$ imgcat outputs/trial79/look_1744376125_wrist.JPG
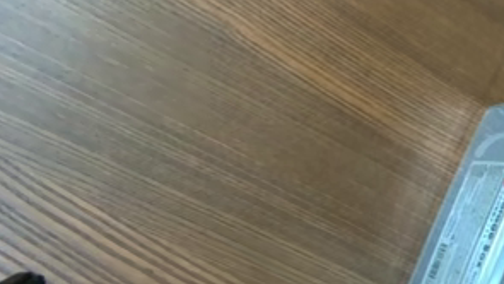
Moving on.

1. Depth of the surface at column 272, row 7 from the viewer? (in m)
It's roughly 0.329 meters from the lens.
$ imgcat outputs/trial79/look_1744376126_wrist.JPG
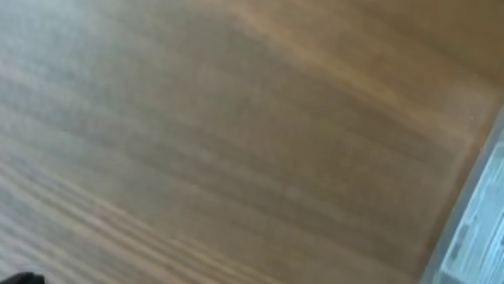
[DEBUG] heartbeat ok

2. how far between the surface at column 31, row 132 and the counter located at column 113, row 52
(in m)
Best guess: 0.062 meters.
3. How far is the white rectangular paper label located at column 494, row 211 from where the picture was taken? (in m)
About 0.275 meters from the camera.
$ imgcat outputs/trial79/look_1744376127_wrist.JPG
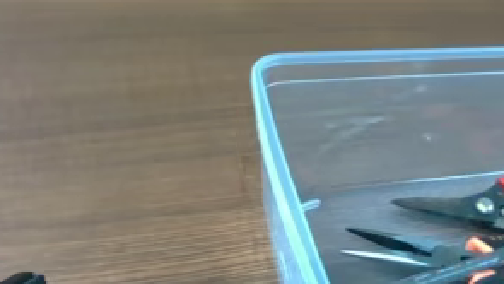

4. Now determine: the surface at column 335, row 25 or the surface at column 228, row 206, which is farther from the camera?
The surface at column 335, row 25 is further.
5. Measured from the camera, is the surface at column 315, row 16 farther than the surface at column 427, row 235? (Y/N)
Y.
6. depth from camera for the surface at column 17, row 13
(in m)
The camera is 0.554 meters from the surface at column 17, row 13.
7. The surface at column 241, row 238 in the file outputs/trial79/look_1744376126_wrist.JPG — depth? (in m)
Roughly 0.329 meters from the viewpoint.
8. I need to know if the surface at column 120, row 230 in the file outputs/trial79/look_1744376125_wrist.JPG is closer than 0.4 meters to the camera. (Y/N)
Y.
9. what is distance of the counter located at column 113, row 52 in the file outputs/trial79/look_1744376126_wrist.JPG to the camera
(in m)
About 0.320 meters.
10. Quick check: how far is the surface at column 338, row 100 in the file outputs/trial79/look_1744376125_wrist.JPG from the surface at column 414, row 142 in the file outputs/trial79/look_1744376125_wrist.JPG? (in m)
roughly 0.055 meters
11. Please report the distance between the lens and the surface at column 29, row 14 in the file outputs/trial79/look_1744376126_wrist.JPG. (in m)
It's roughly 0.316 meters from the lens.
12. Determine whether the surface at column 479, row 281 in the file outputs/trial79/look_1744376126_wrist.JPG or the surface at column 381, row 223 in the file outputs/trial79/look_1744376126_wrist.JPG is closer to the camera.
The surface at column 479, row 281 in the file outputs/trial79/look_1744376126_wrist.JPG is closest.
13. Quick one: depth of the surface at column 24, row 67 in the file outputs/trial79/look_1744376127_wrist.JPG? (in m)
The depth is 0.474 meters.
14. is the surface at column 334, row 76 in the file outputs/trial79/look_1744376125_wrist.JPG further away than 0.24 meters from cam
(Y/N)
Y.
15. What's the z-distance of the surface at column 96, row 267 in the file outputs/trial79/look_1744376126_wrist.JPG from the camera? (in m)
Close to 0.324 meters.
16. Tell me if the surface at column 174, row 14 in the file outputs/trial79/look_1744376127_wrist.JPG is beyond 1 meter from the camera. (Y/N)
N.
